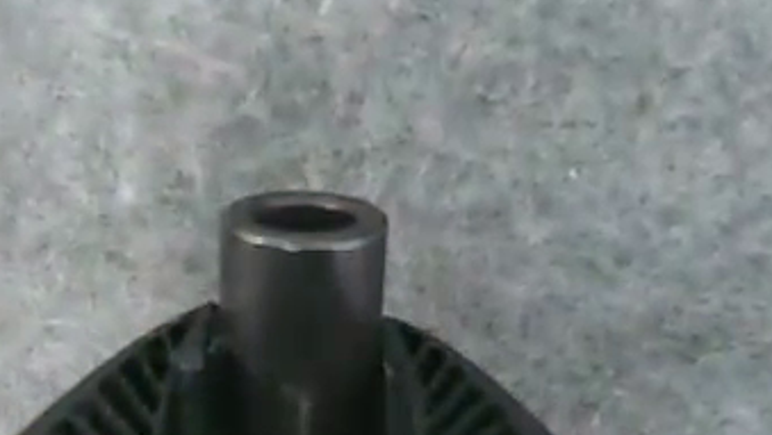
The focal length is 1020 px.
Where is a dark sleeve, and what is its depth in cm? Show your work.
Position in the image: (306, 258)
Endpoints: (240, 360), (381, 360)
Span in pixels = 381 - 240 = 141 px
Actual span: about 1.7 cm
Depth = focal length * actual span / span in pixels = 1020 * 1.7 / 141 = 12.3 cm
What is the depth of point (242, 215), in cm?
12.1
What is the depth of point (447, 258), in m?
0.141
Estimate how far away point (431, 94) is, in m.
0.142
